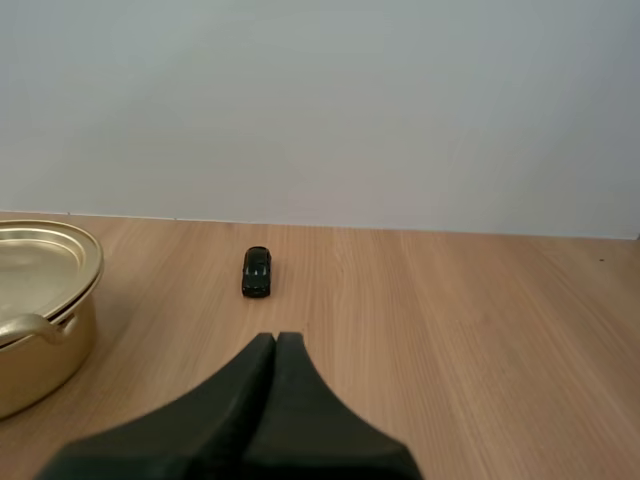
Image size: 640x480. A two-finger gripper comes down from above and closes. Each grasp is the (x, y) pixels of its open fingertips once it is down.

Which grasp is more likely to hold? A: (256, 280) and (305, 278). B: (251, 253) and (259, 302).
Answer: B

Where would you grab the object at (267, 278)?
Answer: [[232, 276], [281, 274]]

